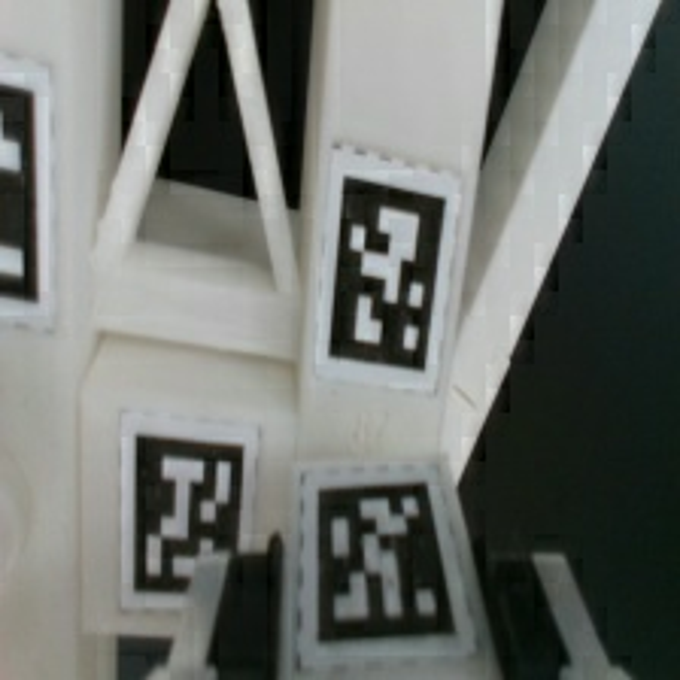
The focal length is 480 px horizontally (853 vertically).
Relative to the camera, the point at [95, 31] sits at a depth of 90 mm.
The scene depth at the point at [365, 299] is 98 mm.
Relative to the camera, the point at [19, 138] sits at a depth of 85 mm.
From the viewpoint of this photo, the point at [459, 177] is 96 mm away.
Measured from the camera, the point at [347, 450] is 102 mm away.
Straight-line distance, the point at [353, 444] to the point at [365, 299]: 18 mm.
Measured from the camera, the point at [353, 444] is 103 mm away.
The point at [207, 268] appears at a camera distance of 103 mm.
